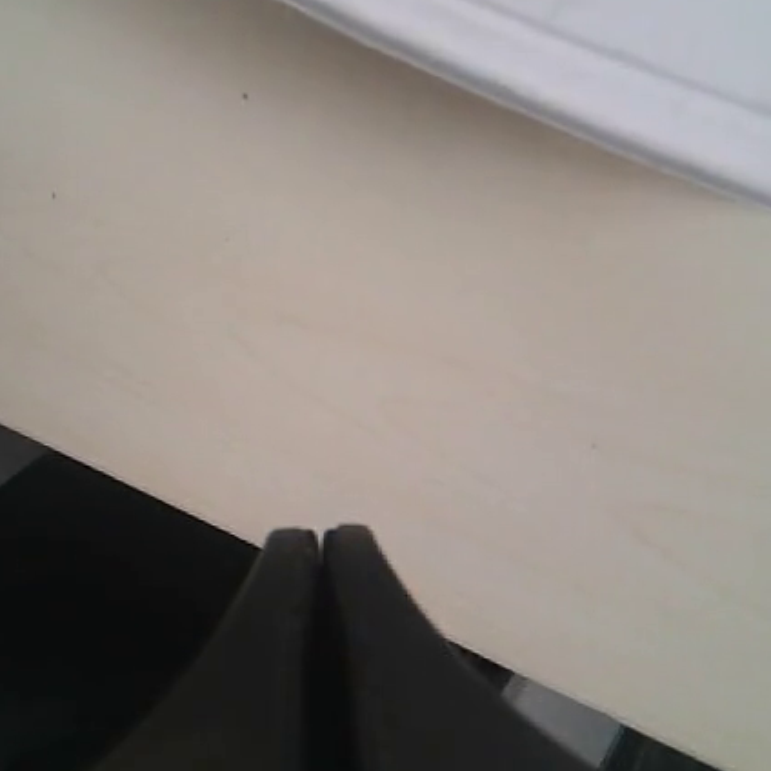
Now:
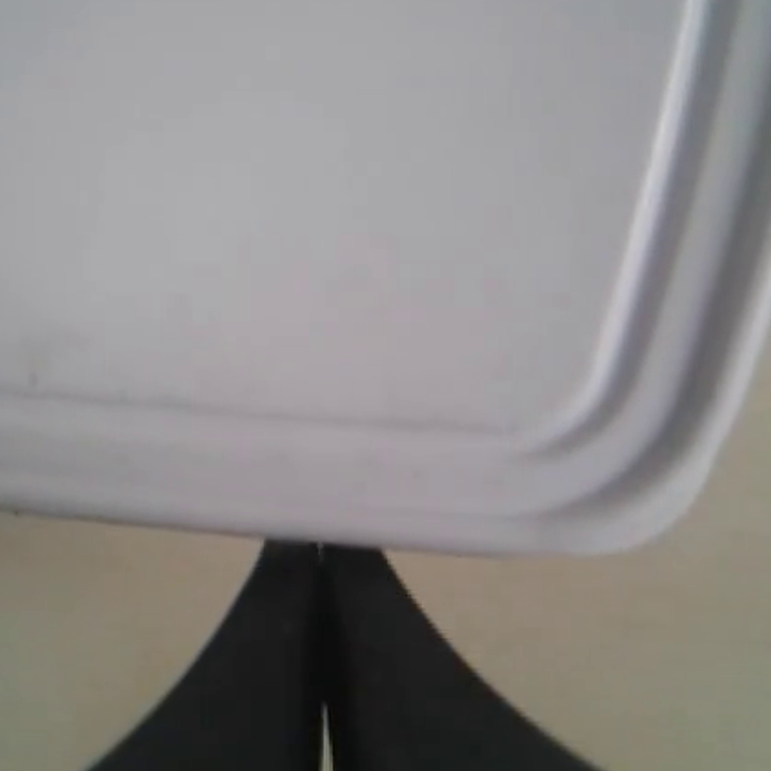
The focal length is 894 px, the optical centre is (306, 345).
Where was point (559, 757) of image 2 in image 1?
on the gripper
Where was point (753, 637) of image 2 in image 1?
out of view
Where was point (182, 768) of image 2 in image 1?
on the gripper
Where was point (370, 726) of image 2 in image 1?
on the gripper
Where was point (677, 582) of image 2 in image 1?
out of view
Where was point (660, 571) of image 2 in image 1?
out of view
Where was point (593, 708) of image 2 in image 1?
out of view
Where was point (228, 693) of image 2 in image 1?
on the gripper
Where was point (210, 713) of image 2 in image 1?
on the gripper
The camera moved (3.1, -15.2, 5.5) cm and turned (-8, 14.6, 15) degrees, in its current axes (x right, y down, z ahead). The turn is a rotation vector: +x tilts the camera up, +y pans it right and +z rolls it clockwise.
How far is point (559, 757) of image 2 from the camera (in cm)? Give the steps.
In image 1: it moves with the camera, so can't triangulate
Depth by eye ≈ 6.7 cm
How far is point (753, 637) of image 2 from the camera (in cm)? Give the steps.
In image 1: out of view, so can't triangulate
Depth by eye ≈ 17.0 cm
